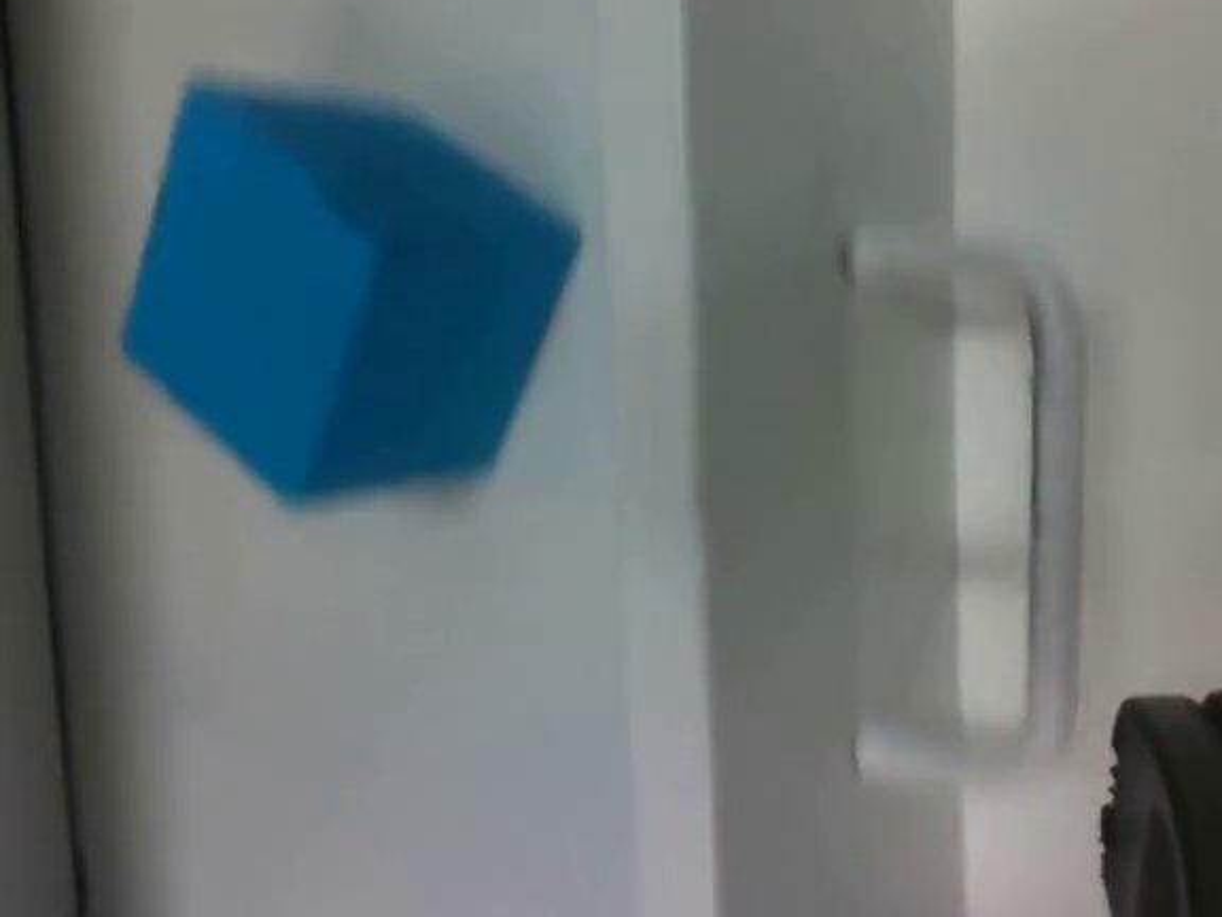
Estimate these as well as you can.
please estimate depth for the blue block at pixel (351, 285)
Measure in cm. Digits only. 20.2
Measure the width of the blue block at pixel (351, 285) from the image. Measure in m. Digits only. 0.071
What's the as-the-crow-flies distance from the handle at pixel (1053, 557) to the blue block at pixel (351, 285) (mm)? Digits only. 114
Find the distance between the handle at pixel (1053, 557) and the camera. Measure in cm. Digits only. 19.1
